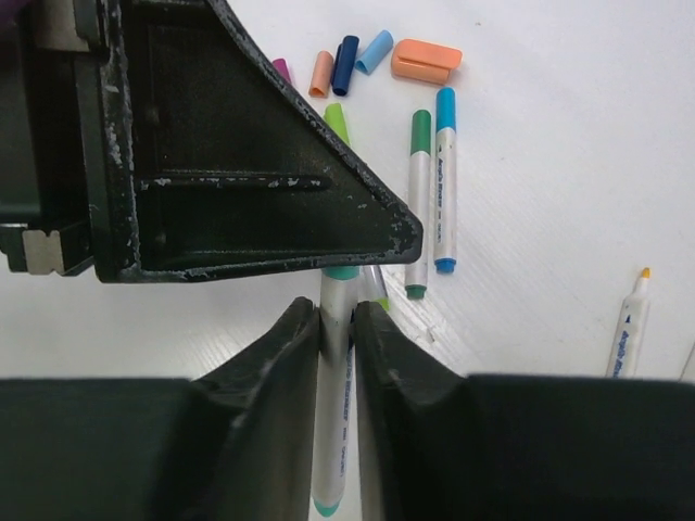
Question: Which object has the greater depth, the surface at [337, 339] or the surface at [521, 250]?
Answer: The surface at [521, 250]

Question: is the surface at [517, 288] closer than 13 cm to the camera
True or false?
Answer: False

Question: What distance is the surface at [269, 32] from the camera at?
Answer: 31.4 cm

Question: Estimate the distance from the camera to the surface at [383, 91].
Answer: 29.3 cm

